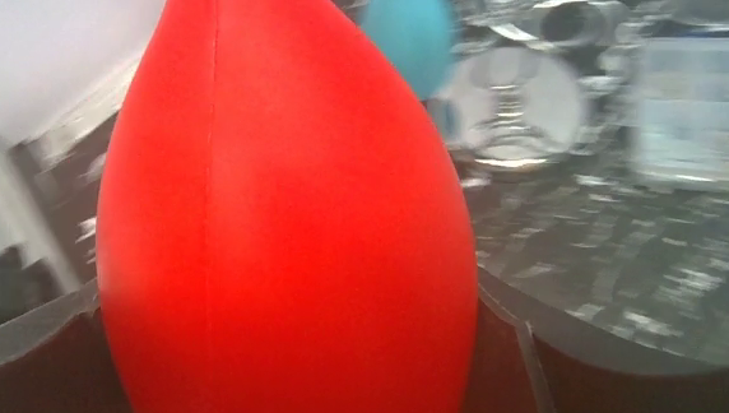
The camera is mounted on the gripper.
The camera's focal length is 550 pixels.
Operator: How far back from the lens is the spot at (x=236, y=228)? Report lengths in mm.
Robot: The camera is 69 mm from the spot at (x=236, y=228).
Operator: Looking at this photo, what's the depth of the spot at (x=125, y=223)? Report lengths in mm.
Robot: Maybe 76 mm.
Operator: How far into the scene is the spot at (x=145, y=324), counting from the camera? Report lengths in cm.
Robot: Roughly 7.6 cm from the viewpoint.
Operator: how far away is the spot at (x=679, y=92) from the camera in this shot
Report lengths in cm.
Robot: 50.6 cm, roughly.
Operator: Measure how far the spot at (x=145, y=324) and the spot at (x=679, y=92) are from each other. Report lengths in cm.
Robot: That's roughly 53.9 cm.
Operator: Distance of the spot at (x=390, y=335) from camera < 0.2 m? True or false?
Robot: True
